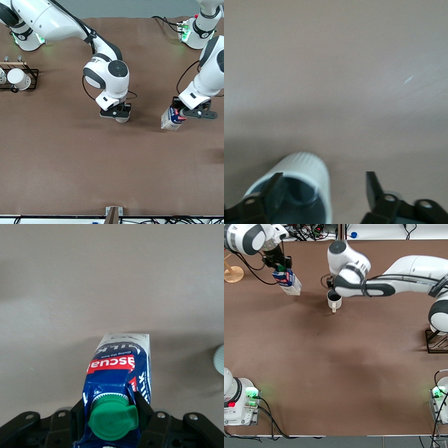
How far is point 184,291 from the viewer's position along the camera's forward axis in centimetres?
36.4

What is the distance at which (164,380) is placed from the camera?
38.6 cm

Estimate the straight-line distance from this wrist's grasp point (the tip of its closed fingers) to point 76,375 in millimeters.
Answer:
240

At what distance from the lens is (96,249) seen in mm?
360

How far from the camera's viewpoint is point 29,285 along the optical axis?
372 millimetres

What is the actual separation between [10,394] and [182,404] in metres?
0.377

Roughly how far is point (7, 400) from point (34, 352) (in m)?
0.123

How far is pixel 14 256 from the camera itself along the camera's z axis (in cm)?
36.7

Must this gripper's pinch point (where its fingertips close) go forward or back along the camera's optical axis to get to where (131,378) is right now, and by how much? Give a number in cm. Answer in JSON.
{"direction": "back", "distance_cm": 2.3}

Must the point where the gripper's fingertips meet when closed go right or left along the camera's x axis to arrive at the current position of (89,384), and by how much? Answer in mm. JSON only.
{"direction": "left", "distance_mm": 19}

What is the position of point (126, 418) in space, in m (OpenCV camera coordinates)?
(0.010, 0.055, 0.120)

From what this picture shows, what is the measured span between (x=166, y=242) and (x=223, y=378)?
315mm

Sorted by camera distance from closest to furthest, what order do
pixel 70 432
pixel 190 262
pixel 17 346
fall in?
pixel 70 432
pixel 190 262
pixel 17 346

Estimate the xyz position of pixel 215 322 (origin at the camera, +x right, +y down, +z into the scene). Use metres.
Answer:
(0.222, -0.030, 0.369)

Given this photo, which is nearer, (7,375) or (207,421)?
(207,421)

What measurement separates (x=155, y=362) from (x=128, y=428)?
0.900 ft

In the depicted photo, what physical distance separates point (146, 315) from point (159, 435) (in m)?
0.302

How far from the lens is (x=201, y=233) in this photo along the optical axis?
35.0cm

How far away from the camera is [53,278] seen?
14.54 inches

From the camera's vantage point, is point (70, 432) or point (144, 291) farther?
point (144, 291)

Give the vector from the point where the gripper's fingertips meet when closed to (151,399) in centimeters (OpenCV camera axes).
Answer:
(8.6, 7.6, 22.8)

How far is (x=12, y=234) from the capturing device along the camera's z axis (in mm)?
362

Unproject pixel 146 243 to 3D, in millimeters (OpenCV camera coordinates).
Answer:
(70, -185, 356)

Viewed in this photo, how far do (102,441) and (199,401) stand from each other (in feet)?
1.109

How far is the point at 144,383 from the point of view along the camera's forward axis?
161 millimetres

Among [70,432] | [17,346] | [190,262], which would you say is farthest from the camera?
[17,346]

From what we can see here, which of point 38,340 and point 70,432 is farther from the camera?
point 38,340
